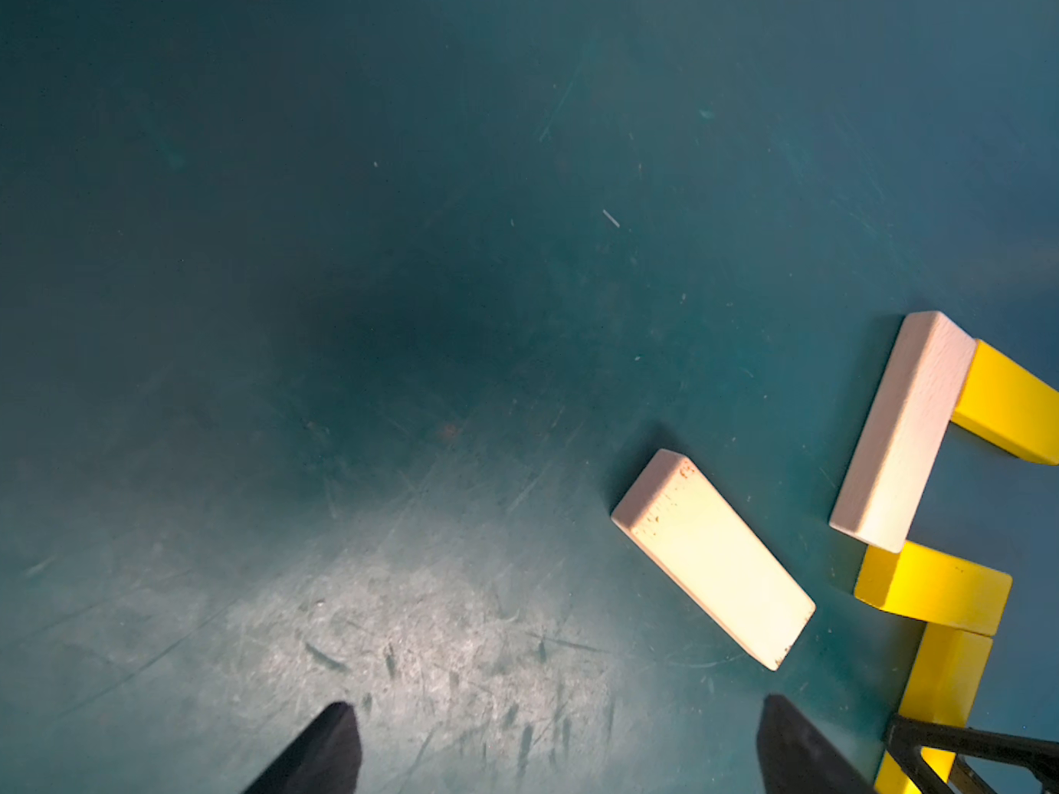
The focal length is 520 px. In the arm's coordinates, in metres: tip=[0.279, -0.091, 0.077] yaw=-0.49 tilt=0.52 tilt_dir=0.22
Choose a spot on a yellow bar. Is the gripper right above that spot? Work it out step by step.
Yellow bar: at (1012, 408)
Where the gripper would land: (478, 538)
Offset right in the picture ≈ 0.231 m
Offset up in the picture ≈ 0.021 m
Picture right, in the arm's axes = (cos(yaw), sin(yaw)) = (cos(-0.49), sin(-0.49)) = (0.882, -0.471)
Picture up, in the arm's axes = (-sin(yaw), cos(yaw)) = (0.471, 0.882)
Move = offset right × picture right + offset up × picture up = 0.231 × (0.882, -0.471) + 0.021 × (0.471, 0.882) = (0.214, -0.090) m
Goal = tip + move = (0.279, -0.091) + (0.214, -0.090) = (0.493, -0.181) m
Distance to move = √(0.214² + (-0.090)²) = 0.232 m
Lined up (within 0.02 m)? 0.232 ≥ 0.02, so no
